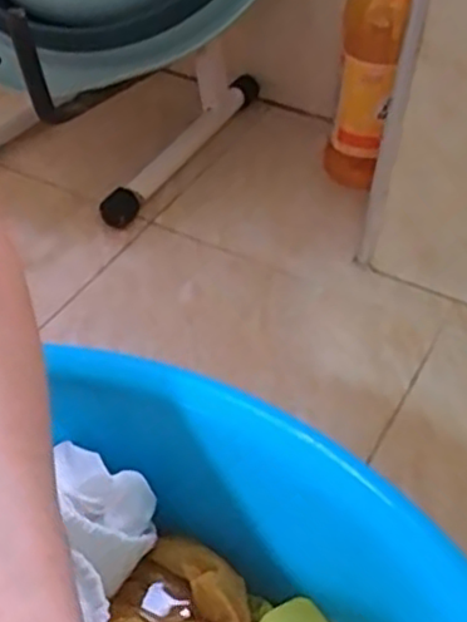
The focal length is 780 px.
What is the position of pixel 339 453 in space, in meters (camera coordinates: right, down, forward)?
(0.051, 0.069, 0.381)

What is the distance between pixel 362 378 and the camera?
0.64m

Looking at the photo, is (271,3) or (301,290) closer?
(301,290)

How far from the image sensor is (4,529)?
256 mm

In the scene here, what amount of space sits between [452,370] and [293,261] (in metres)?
0.18

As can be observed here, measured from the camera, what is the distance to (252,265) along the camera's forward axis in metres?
0.73

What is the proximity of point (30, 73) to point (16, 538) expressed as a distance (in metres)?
0.49

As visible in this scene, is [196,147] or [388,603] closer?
[388,603]

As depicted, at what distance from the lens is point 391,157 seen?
0.67 meters

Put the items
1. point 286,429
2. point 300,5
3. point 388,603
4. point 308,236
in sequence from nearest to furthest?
point 388,603, point 286,429, point 308,236, point 300,5

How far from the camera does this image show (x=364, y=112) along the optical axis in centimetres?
76.3

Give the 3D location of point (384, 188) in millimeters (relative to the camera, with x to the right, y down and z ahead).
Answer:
(130, -106, 691)

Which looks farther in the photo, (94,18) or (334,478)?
(94,18)

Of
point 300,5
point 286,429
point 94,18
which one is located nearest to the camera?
point 286,429

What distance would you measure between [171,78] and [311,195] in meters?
0.28

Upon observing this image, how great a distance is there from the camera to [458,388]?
63.4 centimetres

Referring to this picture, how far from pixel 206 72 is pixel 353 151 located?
0.19m

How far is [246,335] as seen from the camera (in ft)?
2.21

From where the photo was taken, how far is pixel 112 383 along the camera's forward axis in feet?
1.34

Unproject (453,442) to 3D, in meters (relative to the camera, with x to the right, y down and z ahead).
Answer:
(0.165, 0.099, 0.598)

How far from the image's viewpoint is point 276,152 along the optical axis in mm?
869

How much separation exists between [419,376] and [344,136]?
27.8cm

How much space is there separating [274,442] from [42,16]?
0.49 metres
